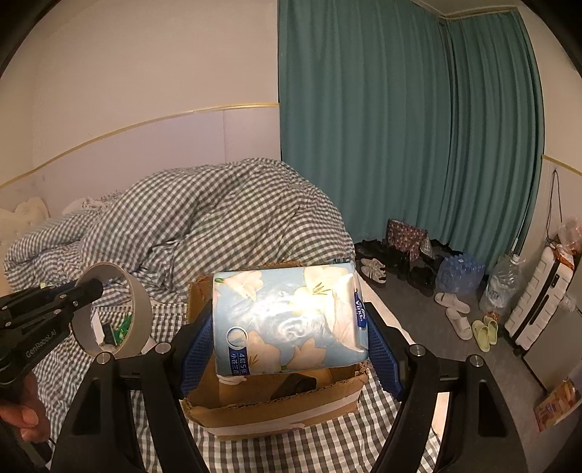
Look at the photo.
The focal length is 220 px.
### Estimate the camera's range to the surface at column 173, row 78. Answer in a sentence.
In this image, the depth of the surface at column 173, row 78 is roughly 90.6 centimeters.

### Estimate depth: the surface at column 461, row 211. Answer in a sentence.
The estimated depth of the surface at column 461, row 211 from the camera is 161.3 centimeters.

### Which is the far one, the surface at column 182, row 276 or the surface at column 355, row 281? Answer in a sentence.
Looking at the surface at column 182, row 276 and the surface at column 355, row 281, the one further back is the surface at column 182, row 276.

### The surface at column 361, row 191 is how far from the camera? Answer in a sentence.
From where the picture was taken, the surface at column 361, row 191 is about 161.2 centimeters away.

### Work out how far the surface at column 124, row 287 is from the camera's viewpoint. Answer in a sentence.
As far as I can tell, the surface at column 124, row 287 is 51.6 centimeters from the camera.

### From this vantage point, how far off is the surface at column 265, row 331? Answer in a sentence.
The camera depth at the surface at column 265, row 331 is 9.1 centimeters.

